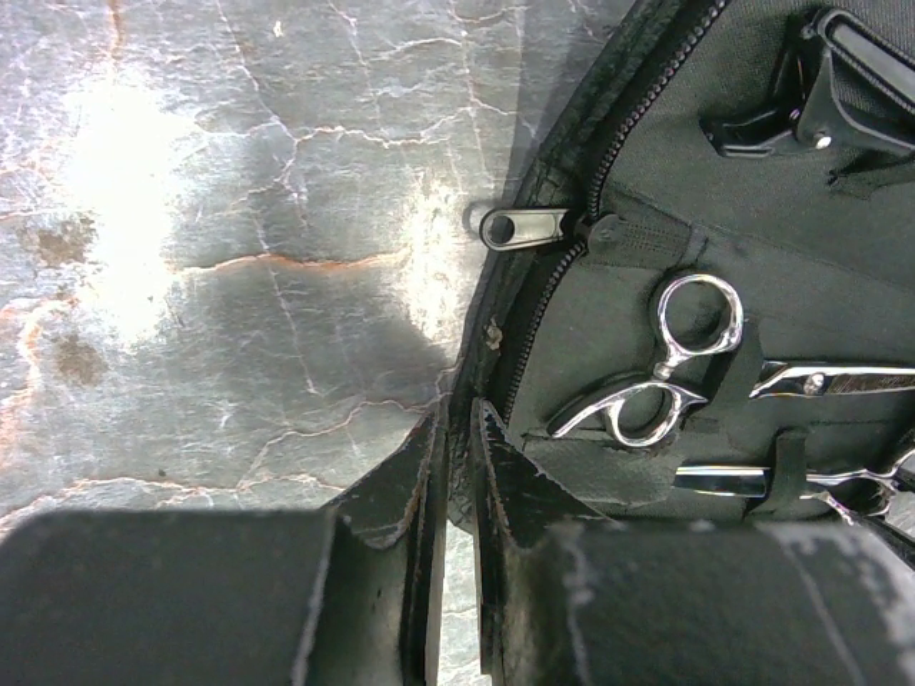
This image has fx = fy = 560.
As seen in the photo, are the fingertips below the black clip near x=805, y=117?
yes
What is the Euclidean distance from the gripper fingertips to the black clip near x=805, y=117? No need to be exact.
11 cm
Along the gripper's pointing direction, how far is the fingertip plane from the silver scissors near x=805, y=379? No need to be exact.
3 cm
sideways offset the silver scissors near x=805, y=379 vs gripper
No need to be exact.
11 cm right
